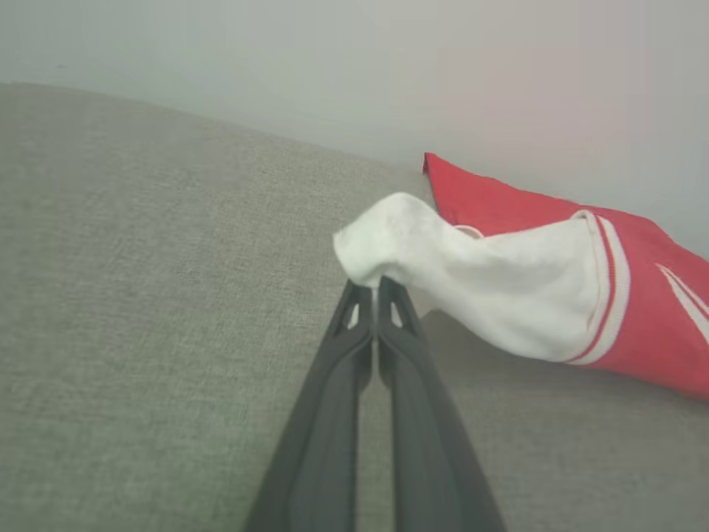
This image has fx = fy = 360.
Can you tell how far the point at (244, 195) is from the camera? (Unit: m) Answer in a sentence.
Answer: Seen from the camera, the point at (244, 195) lies at a depth of 0.243 meters.
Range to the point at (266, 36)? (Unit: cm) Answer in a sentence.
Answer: The point at (266, 36) lies at roughly 40.0 centimeters from the camera.
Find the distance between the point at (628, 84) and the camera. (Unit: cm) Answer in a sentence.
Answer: The camera sees the point at (628, 84) at a depth of 39.9 centimeters.
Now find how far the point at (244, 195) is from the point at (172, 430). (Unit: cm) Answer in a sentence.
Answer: The point at (172, 430) and the point at (244, 195) sit about 15.0 centimeters from each other.
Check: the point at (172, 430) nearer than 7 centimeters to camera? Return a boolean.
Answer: False
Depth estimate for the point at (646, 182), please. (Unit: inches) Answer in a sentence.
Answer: Measured from the camera, the point at (646, 182) is 19.2 inches away.
